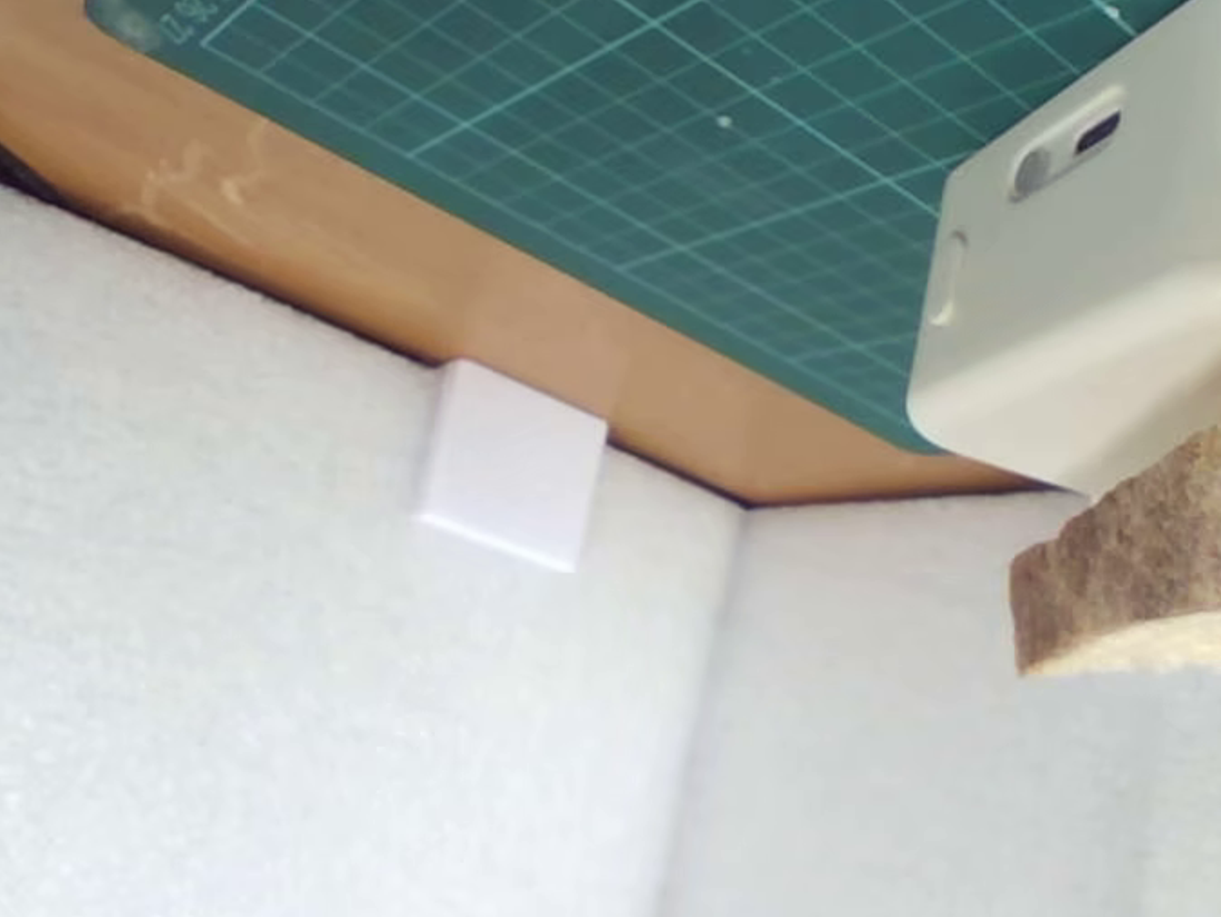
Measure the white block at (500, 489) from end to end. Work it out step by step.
Real span ≈ 6.7 cm
Opposite edges: (481, 543), (536, 391)
Apparent span = √((536 − 481)² + (543 − 391)²) = 162 px
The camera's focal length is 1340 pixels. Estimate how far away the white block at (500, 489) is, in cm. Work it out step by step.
Distance = focal length × real span / apparent span = 1340 × 6.7 / 162 = 55.4 cm
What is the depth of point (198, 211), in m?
0.449
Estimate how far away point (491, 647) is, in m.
0.548
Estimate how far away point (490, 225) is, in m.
0.398
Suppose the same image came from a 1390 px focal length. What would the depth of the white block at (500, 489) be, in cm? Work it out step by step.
Distance = focal length × real span / apparent span = 1390 × 6.7 / 162 = 57.5 cm
